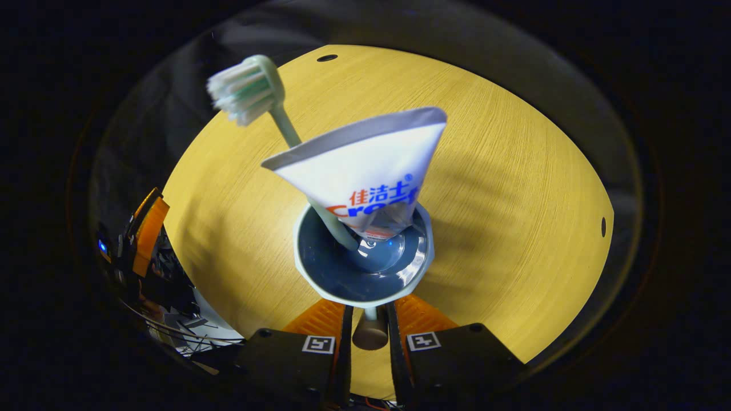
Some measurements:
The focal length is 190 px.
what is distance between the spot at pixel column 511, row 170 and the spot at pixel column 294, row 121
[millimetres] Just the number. 332
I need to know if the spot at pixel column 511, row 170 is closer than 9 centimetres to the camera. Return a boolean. false
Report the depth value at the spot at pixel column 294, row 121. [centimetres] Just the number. 24.2
